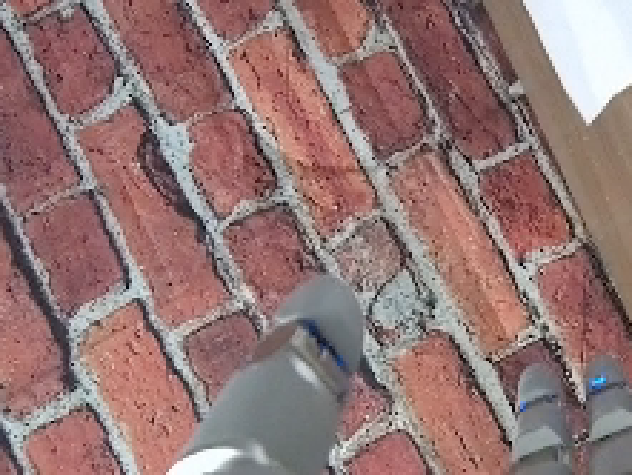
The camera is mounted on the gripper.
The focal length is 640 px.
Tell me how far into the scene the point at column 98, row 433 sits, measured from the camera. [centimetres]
Around 57.7 cm

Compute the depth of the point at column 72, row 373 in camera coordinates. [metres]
Around 0.590 m

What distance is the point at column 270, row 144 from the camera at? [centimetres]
Around 61.1 cm

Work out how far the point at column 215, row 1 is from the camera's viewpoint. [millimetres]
Around 636 mm

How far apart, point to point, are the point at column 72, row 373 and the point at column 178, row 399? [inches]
Around 3.3 in

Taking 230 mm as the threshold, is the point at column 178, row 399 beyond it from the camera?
Yes

